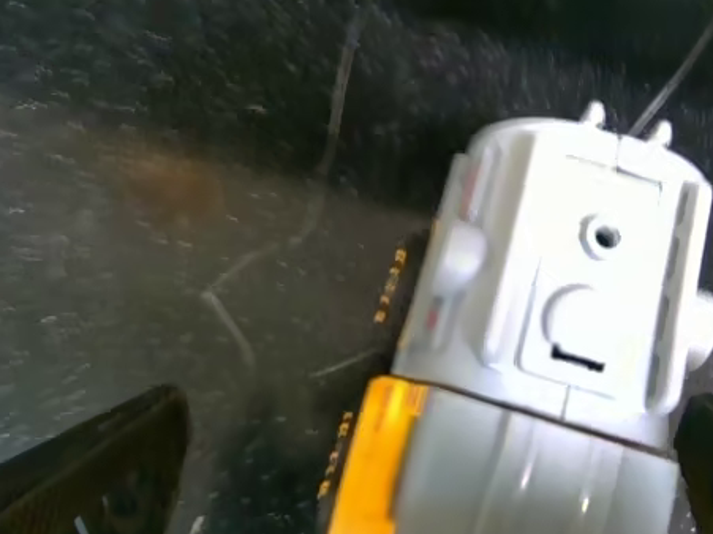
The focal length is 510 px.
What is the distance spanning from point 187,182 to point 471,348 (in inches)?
4.30

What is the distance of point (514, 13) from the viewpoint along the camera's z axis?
176 millimetres

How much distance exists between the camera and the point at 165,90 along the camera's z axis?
6.53 inches

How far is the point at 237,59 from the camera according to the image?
0.556 feet

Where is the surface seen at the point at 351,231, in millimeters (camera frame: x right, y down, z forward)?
(-1, -11, 153)

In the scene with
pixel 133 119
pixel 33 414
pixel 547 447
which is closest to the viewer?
pixel 547 447

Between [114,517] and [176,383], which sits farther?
[176,383]

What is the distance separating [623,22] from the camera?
17.6cm

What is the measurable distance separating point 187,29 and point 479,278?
0.462 feet

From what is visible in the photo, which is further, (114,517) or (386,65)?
(386,65)

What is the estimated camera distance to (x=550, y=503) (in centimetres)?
7.3

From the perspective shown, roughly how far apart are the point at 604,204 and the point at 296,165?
3.93 inches

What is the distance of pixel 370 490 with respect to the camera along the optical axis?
3.23 inches

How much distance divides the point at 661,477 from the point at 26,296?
15.7cm

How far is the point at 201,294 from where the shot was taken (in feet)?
0.486

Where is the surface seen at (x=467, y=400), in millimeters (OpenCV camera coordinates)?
(17, 21, 78)

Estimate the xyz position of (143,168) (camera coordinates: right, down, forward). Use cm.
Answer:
(-6.3, -2.9, 15.9)

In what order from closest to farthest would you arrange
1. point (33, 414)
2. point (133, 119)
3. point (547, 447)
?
point (547, 447)
point (33, 414)
point (133, 119)

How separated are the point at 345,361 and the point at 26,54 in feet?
0.454

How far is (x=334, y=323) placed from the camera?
0.146 meters

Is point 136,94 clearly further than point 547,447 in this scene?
Yes

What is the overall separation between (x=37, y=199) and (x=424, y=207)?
0.112 m

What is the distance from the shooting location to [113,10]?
0.571 ft
